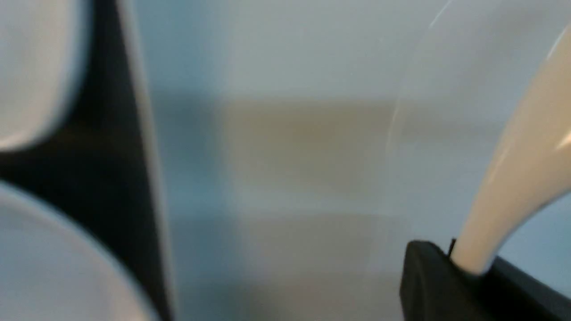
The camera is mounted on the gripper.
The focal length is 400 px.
What's the distance to point [349, 239] from the camera position (cm)?
15.6 centimeters.
Where along the depth axis is point [403, 218], counting from the camera (cm)?
15.1 centimeters.
Please verify whether the lens is less than 34 centimeters from point [313, 194]. (Y/N)
Y.
Distance of point [452, 71] from the lens (cm)?
12.9 centimeters.
Distance of point [143, 83] from camera < 9 centimeters? (Y/N)
N.
how far away is point [403, 218] from point [452, 71]
(in cm)
5.5 centimeters.
